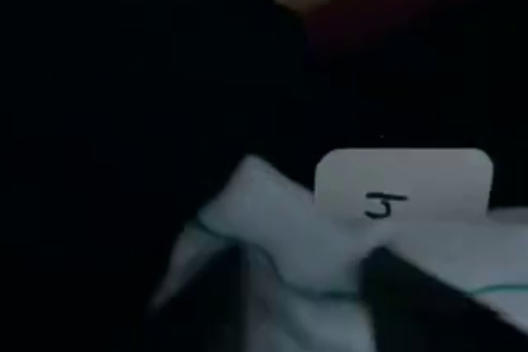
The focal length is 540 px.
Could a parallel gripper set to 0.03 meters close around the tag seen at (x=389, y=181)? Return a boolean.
True

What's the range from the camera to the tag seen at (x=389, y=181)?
11.4 centimeters.

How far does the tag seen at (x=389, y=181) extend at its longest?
3.7 centimeters.

